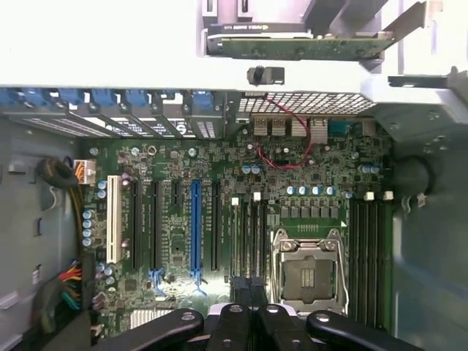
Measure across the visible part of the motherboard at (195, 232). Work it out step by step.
Physical size ≈ 31.1 cm
Endpoints: (82, 238), (380, 224)
Apparent size = sqrt((380 - 82)^2 + (238 - 224)^2) = 298 px
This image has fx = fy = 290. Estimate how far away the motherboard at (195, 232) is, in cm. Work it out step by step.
Depth = focal length * physical size / apparent size = 290 * 31.1 / 298 = 30.3 cm
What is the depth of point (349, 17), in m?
0.313
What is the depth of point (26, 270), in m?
0.223
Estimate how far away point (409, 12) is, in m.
0.219
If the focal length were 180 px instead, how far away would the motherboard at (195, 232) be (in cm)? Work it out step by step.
Depth = focal length * physical size / apparent size = 180 * 31.1 / 298 = 18.8 cm
